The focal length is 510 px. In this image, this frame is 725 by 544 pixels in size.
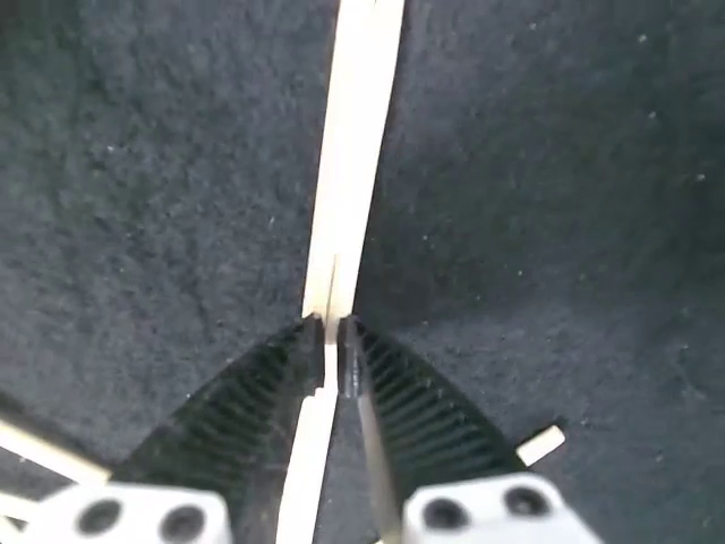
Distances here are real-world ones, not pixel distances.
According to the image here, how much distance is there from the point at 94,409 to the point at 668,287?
0.521 ft

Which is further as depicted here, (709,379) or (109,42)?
(709,379)

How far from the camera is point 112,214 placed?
12.2 cm

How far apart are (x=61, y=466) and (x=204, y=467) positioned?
0.348 feet

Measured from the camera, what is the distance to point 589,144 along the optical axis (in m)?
0.108

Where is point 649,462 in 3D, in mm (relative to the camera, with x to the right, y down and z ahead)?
(86, 58, 151)

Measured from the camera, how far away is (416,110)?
108 millimetres

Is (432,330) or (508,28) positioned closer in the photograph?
(508,28)

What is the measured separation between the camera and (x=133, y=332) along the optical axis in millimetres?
138

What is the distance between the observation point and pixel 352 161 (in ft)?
0.369

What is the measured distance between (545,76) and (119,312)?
11.6cm

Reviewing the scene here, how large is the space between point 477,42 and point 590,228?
4.9 centimetres

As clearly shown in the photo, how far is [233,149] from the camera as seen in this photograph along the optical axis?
0.112m

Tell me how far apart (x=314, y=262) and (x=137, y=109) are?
0.166 ft

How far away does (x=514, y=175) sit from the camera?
0.113 meters

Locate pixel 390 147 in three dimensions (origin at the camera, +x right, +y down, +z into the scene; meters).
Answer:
(0.007, -0.026, 0.112)

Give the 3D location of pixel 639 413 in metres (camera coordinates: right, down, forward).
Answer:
(0.078, 0.041, 0.143)

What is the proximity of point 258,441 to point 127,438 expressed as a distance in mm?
86

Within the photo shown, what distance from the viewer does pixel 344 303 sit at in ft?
0.428

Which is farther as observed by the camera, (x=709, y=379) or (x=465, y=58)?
(x=709, y=379)

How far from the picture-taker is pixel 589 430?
5.77 inches
